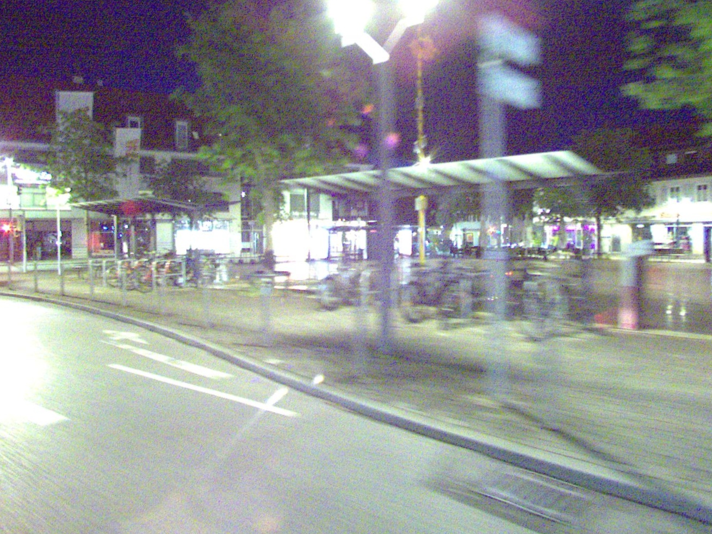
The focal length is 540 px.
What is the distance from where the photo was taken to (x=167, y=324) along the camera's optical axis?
29.9 feet

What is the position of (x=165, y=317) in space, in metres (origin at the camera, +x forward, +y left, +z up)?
(9.97, 3.60, -0.92)

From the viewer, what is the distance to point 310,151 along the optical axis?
483 inches

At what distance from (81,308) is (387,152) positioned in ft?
29.7

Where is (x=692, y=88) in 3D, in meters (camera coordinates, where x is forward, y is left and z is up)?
(8.85, -5.18, 2.70)

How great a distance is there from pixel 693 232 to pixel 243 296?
44.4 metres

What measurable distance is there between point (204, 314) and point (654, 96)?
8.12 m

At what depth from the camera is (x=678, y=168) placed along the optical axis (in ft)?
154

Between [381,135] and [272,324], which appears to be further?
[272,324]

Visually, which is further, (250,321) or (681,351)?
(250,321)

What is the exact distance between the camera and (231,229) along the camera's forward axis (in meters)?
56.0

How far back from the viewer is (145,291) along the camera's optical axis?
14.3m

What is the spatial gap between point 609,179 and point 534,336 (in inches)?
112

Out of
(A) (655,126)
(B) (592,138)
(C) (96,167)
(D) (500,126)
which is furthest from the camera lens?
(A) (655,126)

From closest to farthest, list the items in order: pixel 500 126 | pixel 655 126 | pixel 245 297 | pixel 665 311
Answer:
pixel 500 126, pixel 665 311, pixel 245 297, pixel 655 126

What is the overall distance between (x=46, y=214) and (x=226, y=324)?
147 ft

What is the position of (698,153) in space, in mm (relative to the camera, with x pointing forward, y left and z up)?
(45697, -27097, 8910)

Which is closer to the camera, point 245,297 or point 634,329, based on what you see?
point 634,329

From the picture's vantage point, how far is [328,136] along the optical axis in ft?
46.3

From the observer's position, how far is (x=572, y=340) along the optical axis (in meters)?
7.63

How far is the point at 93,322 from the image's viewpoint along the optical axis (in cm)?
1012

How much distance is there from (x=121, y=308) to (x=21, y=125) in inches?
1708

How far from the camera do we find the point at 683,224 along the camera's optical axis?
46891 millimetres
